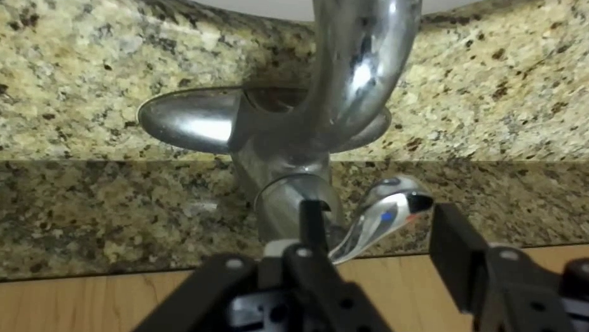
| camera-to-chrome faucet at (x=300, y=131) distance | 21.6 centimeters |
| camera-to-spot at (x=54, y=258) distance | 25.6 centimeters |
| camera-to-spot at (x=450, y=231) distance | 15.2 centimeters |
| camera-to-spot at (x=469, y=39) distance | 27.5 centimeters |
